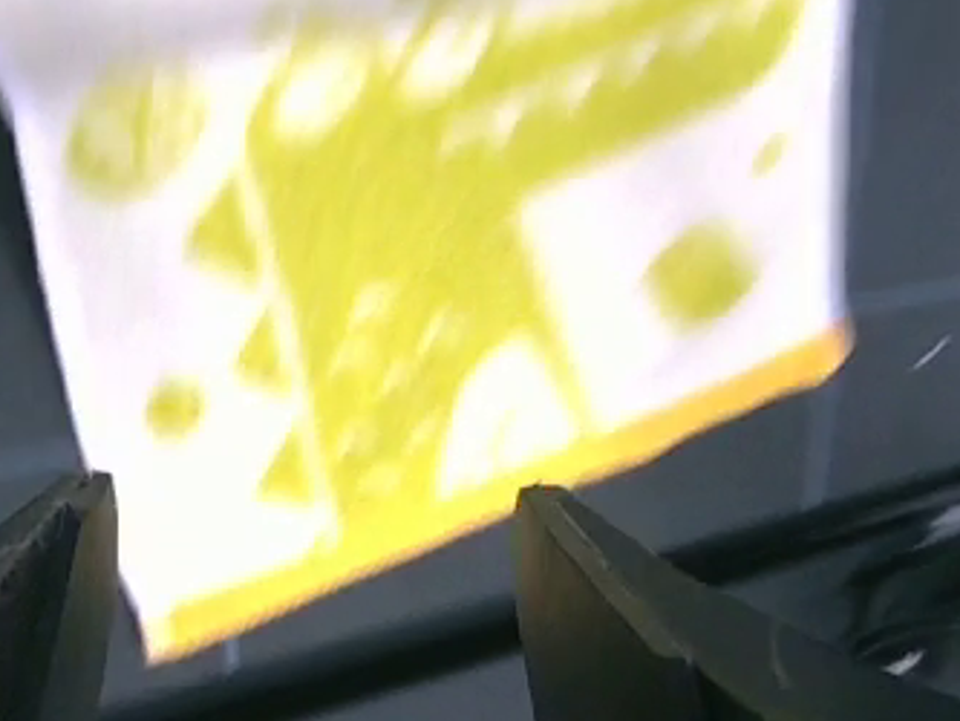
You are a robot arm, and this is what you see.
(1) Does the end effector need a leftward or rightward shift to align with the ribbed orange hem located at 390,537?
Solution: Right
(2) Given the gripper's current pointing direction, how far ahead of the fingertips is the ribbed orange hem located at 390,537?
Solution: Roughly 8.4 centimetres
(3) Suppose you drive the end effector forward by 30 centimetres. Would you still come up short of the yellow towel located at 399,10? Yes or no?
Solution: No
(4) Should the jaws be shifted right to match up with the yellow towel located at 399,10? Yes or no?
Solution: Yes
